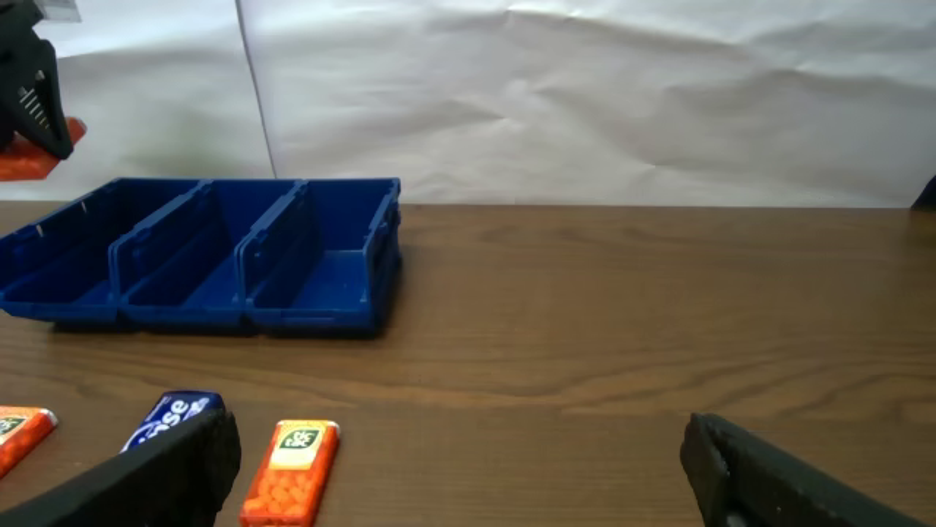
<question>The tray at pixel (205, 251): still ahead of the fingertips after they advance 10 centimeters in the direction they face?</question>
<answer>yep</answer>
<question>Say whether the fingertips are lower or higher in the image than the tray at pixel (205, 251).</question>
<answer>lower</answer>
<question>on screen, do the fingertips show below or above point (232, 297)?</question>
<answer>below</answer>
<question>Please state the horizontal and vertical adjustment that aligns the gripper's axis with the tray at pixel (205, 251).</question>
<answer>left by 0.257 meters, down by 0.130 meters</answer>
